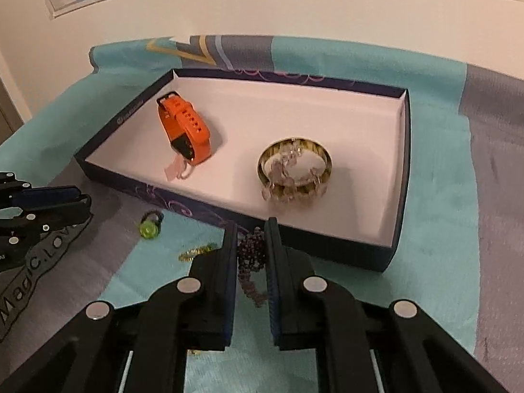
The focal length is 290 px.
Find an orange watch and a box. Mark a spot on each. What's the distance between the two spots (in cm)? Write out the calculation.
Orange watch: at (184, 125), depth ≈ 23.5 cm
Box: at (362, 121), depth ≈ 28.2 cm
Gap across the image ≈ 16.9 cm
Depth gap = 28.2 - 23.5 = 4.7 cm
Straight-line distance = √(gap across the image² + depth gap²) = √(16.9² + 4.7²) = 17.5 cm
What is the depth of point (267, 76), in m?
0.33
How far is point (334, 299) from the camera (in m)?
0.07
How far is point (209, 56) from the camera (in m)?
0.43
